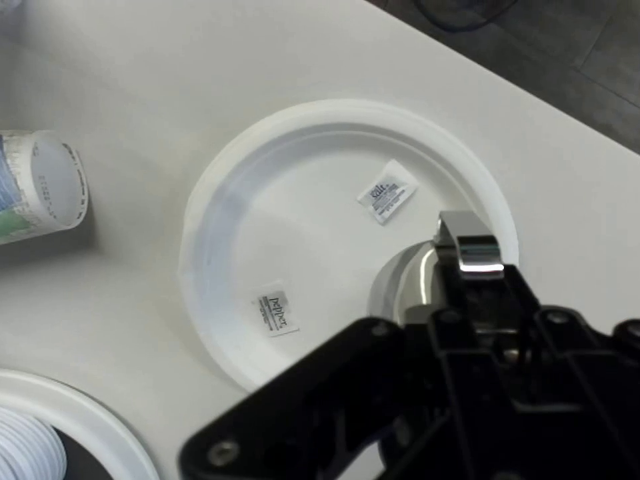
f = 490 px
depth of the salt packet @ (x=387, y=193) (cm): 32.7
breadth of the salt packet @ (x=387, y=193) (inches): 0.9
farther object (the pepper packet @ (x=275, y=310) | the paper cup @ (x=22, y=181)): pepper packet
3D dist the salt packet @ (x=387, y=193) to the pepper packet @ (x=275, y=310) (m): 0.116
